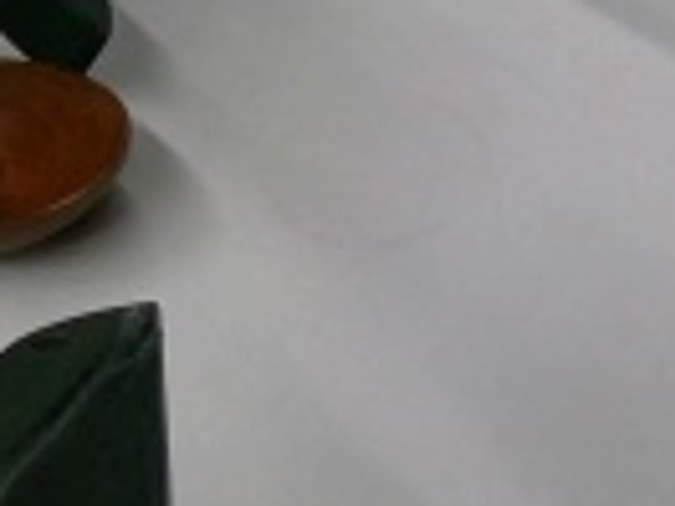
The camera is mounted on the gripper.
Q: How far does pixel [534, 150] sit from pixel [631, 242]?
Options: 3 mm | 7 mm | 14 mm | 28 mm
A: 28 mm
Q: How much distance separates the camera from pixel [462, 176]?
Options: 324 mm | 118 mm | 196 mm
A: 196 mm
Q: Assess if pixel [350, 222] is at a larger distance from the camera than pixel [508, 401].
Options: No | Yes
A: Yes
